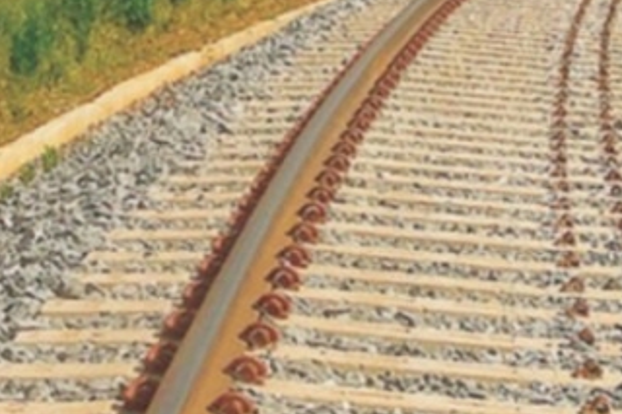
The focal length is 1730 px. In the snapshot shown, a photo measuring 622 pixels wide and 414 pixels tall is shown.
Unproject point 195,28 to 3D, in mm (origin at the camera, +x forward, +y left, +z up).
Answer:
(13533, 909, 1406)

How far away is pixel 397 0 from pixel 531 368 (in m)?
8.99

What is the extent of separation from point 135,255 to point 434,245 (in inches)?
50.0

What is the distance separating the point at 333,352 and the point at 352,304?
593 mm

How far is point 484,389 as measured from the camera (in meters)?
5.69

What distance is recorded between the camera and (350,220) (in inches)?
299

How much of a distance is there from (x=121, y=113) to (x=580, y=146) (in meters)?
2.73

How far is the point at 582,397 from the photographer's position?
18.5ft

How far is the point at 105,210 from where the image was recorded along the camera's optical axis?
7834 millimetres

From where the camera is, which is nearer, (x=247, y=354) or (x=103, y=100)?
(x=247, y=354)

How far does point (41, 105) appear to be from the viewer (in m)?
10.3

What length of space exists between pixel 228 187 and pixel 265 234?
1.37 meters

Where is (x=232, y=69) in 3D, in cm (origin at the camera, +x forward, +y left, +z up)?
(1142, 52, 92)

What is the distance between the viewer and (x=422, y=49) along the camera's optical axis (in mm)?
12134

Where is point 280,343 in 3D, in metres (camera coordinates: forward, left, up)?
(5.93, 0.10, -0.46)

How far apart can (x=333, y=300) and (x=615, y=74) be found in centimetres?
582

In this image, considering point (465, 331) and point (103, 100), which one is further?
point (103, 100)

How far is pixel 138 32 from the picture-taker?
41.9 feet

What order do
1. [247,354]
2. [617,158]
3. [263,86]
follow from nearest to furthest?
[247,354]
[617,158]
[263,86]

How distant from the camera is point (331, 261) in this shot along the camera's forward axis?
696cm

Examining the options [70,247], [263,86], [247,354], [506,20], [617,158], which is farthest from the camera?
[506,20]

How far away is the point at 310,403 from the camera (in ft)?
17.8

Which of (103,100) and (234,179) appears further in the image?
(103,100)
